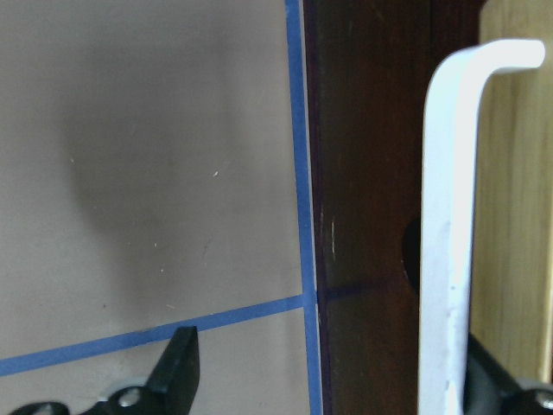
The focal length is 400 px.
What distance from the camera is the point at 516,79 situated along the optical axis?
4.80 inches

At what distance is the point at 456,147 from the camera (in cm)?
11.7

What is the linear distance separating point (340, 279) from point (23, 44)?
9.09 inches

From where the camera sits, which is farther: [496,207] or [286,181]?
[286,181]

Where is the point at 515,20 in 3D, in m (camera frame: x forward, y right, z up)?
(0.121, 0.070, 0.056)

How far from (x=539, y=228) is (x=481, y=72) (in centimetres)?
4.9

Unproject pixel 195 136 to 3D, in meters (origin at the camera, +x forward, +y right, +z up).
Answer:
(0.253, -0.055, 0.044)

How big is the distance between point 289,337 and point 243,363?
0.039 meters

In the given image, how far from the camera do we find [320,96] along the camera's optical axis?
26.1cm

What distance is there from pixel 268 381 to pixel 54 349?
0.147m

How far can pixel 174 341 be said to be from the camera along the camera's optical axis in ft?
0.427

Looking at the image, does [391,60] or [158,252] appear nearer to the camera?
[391,60]

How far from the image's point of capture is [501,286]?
0.440 feet

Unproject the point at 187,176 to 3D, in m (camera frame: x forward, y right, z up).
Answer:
(0.255, -0.061, 0.019)

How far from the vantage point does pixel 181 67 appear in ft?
0.797

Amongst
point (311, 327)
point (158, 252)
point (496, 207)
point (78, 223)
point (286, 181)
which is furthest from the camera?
point (311, 327)

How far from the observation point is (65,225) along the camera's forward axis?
0.235m

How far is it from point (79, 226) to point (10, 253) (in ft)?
0.126

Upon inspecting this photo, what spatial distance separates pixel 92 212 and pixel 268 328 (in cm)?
14.4

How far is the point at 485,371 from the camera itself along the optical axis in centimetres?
11.0

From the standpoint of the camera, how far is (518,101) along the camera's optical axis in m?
0.122

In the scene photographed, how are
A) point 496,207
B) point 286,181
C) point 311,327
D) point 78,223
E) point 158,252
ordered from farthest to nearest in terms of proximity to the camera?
1. point 311,327
2. point 286,181
3. point 158,252
4. point 78,223
5. point 496,207

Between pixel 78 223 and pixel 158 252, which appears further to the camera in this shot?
pixel 158 252
